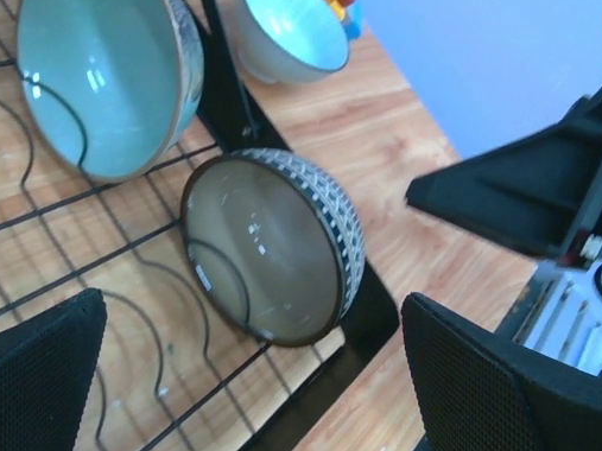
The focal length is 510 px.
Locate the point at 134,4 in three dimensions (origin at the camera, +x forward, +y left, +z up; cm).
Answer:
(26.2, 8.7, 11.5)

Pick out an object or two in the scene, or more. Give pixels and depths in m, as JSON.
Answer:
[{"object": "dark bowl", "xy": [265, 247], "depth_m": 0.306}, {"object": "rack", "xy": [222, 81], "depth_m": 0.327}]

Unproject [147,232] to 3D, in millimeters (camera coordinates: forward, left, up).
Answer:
(312, 96, -4)

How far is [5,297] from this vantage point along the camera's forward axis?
242mm

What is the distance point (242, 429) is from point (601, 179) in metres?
0.224

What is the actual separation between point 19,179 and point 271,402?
0.198m

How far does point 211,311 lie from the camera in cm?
31.4

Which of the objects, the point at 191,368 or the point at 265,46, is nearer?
the point at 191,368

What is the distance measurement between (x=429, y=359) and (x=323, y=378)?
17.7 cm

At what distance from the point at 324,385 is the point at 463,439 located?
184 mm

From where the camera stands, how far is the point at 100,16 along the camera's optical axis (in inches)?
10.90

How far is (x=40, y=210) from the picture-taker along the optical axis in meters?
0.252

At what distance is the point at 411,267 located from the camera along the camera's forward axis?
1.540 feet

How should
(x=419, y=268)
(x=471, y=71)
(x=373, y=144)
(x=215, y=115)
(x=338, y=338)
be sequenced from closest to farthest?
(x=215, y=115)
(x=338, y=338)
(x=419, y=268)
(x=373, y=144)
(x=471, y=71)

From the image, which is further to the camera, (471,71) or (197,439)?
(471,71)

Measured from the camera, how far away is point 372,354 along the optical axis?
294 millimetres

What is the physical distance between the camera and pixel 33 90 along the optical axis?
0.280 meters

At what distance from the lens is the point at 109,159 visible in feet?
0.911
